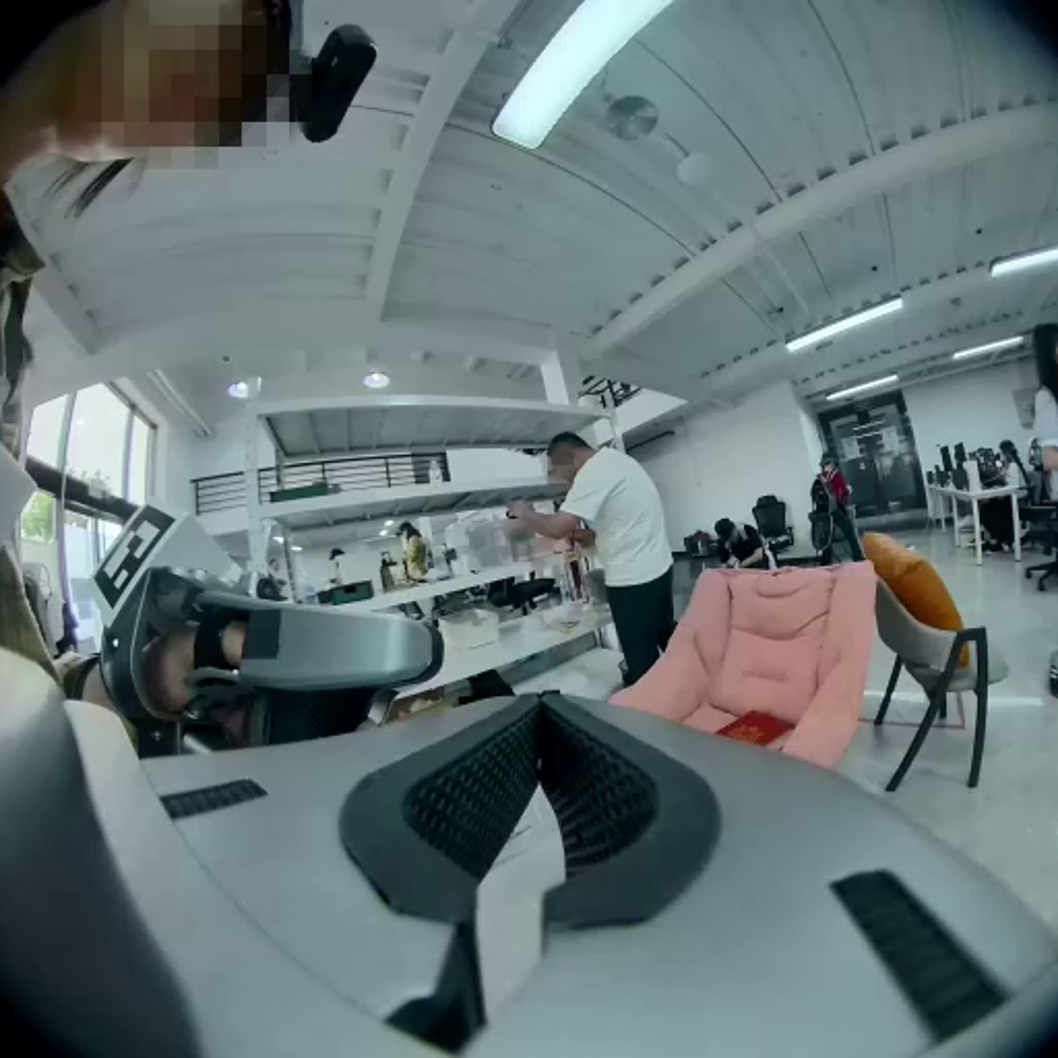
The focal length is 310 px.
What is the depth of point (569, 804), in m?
0.09
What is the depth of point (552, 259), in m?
1.69
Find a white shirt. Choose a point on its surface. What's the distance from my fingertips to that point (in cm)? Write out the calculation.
Where the fingertips would meet: at (525, 680), depth ≈ 10.7 cm
White shirt: at (614, 494), depth ≈ 136.9 cm
Forward = object depth - fingertip depth = 136.9 - 10.7 = 126.2 cm
Right of the fingertips ≈ 32.1 cm
Down from the fingertips ≈ -22.7 cm
Distance = √(forward² + right² + down²) = √(126.2² + 32.1² + (-22.7)²) = 132.2 cm
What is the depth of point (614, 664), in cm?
213.1
